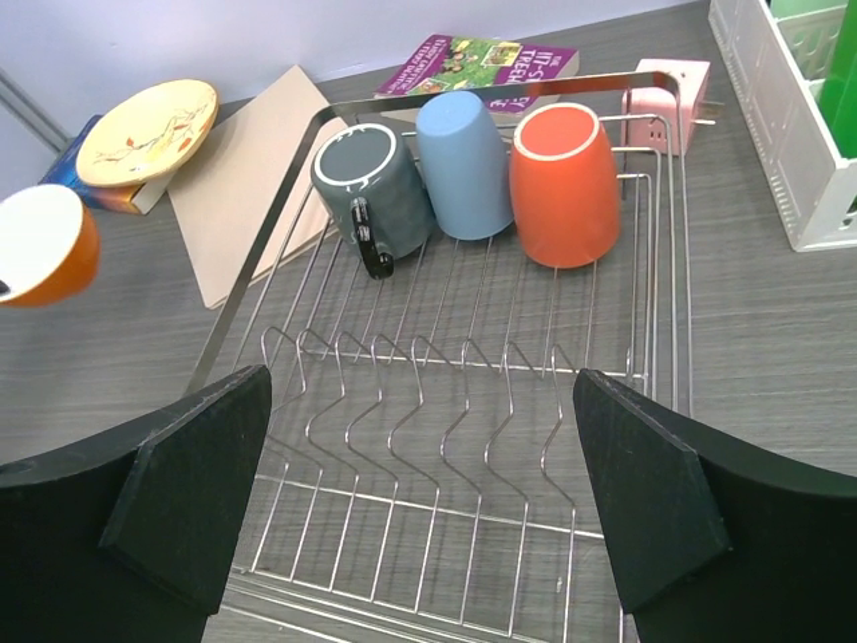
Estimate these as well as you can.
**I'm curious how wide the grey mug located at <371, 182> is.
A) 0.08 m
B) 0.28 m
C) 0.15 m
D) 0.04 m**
A) 0.08 m

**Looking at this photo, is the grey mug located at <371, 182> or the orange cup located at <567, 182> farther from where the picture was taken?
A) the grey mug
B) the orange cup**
A) the grey mug

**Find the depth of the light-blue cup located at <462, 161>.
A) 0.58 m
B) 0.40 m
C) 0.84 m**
B) 0.40 m

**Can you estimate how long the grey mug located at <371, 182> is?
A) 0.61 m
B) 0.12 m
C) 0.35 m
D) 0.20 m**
B) 0.12 m

